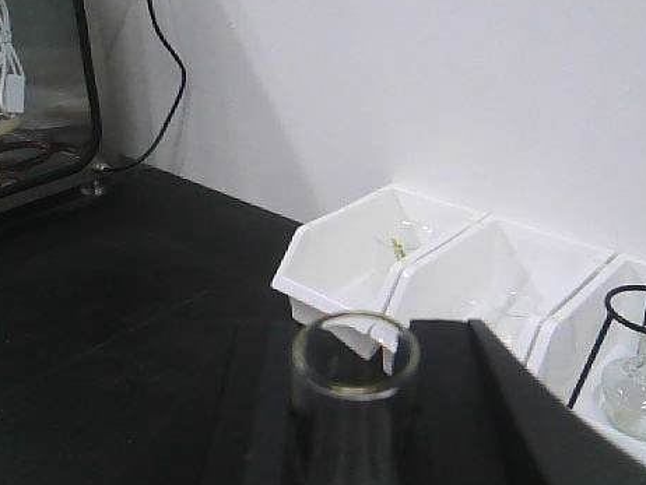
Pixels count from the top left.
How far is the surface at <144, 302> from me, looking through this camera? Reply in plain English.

Seen from the camera, the surface at <144, 302> lies at a depth of 91.1 cm.

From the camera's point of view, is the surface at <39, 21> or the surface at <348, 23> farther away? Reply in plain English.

Given the surface at <348, 23> and the surface at <39, 21>, the farther one from the lens is the surface at <39, 21>.

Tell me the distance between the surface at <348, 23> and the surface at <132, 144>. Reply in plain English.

The straight-line distance between the surface at <348, 23> and the surface at <132, 144> is 62.1 cm.

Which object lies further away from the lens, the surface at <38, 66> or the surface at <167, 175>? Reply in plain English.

From the camera's viewpoint, the farther of the surface at <38, 66> and the surface at <167, 175> is the surface at <167, 175>.

